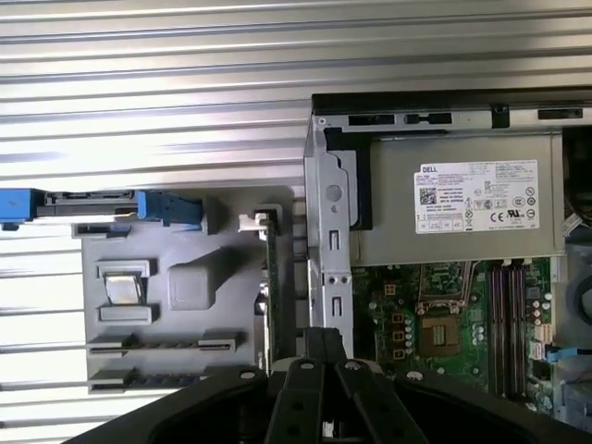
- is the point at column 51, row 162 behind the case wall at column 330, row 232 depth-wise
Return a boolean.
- true
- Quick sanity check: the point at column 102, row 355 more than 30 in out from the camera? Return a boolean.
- false
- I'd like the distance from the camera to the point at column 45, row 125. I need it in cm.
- approximately 37.4 cm
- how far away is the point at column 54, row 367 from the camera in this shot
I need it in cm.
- approximately 38.0 cm
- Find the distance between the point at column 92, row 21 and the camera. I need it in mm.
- approximately 371 mm
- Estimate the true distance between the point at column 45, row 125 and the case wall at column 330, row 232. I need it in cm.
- approximately 34.2 cm
